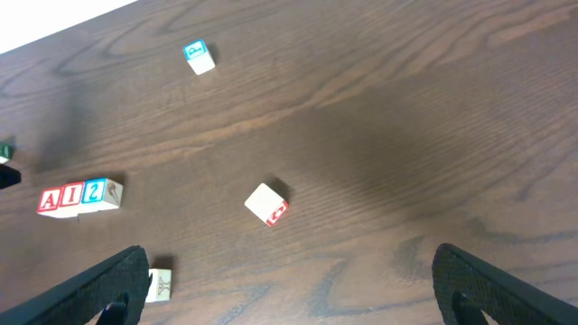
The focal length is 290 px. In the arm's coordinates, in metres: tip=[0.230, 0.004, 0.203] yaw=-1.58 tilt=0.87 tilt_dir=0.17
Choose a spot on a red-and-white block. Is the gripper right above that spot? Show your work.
Red-and-white block: pixel (265, 203)
Spot straight below the gripper: (331, 285)
Offset right in the picture ≈ -0.060 m
Offset up in the picture ≈ 0.076 m
Picture right, in the arm's axes = (cos(yaw), sin(yaw)) = (cos(-1.58), sin(-1.58)) = (-0.009, -1.000)
Picture up, in the arm's axes = (-sin(yaw), cos(yaw)) = (1.000, -0.009)
Move = offset right × picture right + offset up × picture up = -0.060 × (-0.009, -1.000) + 0.076 × (1.000, -0.009) = (0.077, 0.059) m
New position = tip + move = (0.230, 0.004) + (0.077, 0.059) = (0.307, 0.063) m
Distance to move = √(0.077² + 0.059²) = 0.097 m
Lined up (within 0.02 m)? 0.097 ≥ 0.02, so no
